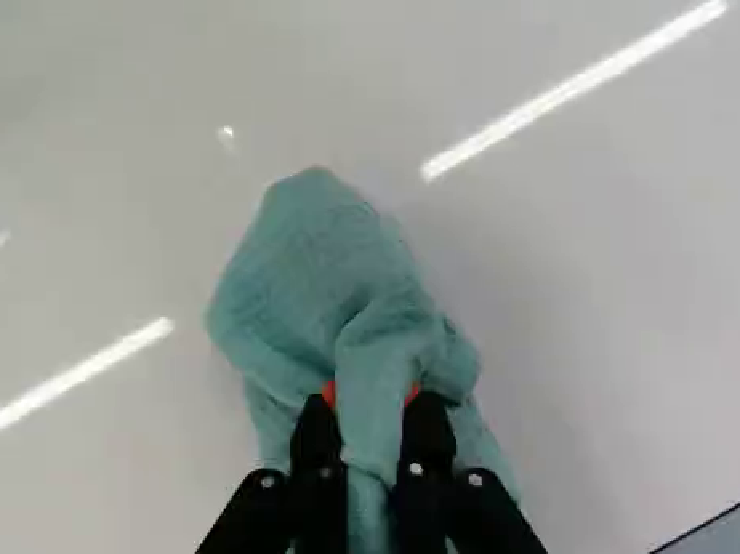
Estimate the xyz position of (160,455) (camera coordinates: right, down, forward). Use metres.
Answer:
(-0.124, 0.106, 0.216)

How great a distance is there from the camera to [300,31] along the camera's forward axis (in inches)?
10.35

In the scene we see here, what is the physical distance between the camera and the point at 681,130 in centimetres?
21.3

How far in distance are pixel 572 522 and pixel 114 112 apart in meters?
0.374

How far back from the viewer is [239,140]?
0.830ft

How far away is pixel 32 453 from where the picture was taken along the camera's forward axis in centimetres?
22.9

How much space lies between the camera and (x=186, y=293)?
0.236 metres

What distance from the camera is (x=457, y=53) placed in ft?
0.796

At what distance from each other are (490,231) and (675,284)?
0.097 m

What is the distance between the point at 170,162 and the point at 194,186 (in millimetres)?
25

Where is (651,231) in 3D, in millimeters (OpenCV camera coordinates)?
(148, -24, 204)

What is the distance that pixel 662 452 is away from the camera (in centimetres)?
17.9

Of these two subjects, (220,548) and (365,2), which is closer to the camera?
(220,548)

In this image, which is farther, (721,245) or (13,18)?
(13,18)

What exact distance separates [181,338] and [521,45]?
0.267m

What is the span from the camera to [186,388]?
22.3 cm

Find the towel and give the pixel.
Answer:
[322, 264]

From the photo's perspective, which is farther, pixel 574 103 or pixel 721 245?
pixel 574 103
